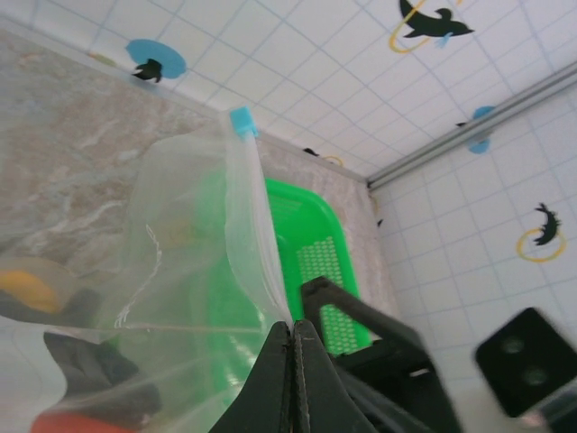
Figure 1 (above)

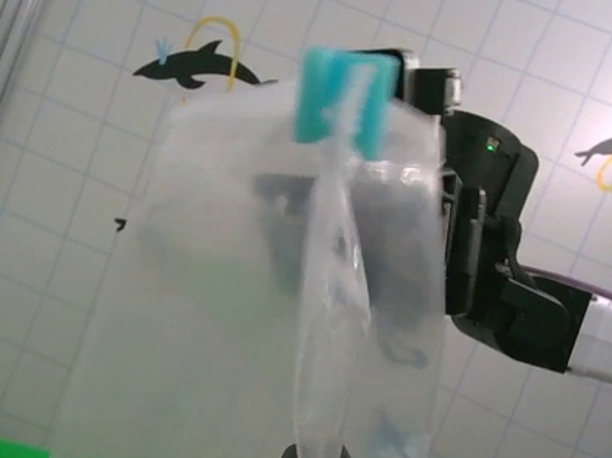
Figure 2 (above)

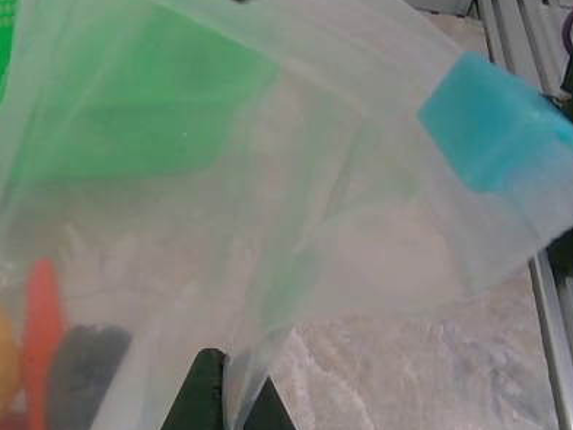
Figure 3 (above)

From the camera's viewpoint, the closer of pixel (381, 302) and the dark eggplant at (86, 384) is the dark eggplant at (86, 384).
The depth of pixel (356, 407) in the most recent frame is 332 millimetres.
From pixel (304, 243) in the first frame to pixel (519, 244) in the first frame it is 458 millimetres.
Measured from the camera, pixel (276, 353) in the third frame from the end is 74 millimetres away.
